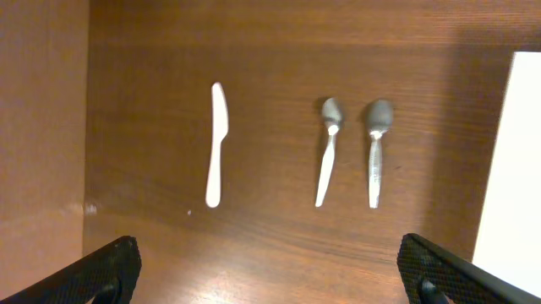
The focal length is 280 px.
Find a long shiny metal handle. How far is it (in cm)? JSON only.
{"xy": [327, 160], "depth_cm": 35.0}
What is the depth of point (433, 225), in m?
0.32
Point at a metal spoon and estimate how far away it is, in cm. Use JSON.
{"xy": [380, 112], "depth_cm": 32.9}
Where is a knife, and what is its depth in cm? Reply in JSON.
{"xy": [221, 122], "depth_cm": 39.1}
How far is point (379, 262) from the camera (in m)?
0.34
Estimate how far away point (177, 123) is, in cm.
41.2
